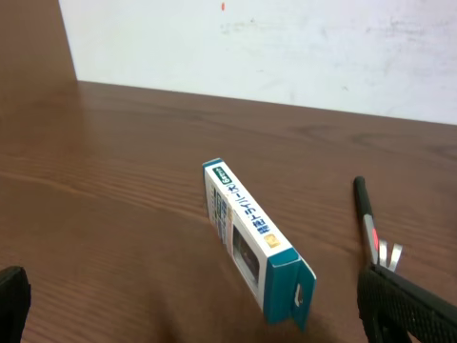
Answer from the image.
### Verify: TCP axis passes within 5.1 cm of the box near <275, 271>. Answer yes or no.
no

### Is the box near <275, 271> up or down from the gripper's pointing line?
down

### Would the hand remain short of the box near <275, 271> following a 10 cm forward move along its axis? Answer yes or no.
no

